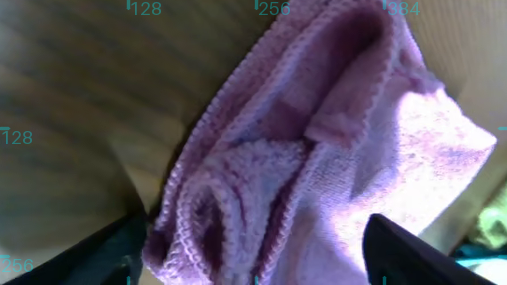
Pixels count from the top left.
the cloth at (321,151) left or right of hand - Right
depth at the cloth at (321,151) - 84 millimetres
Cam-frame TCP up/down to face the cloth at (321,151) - Up
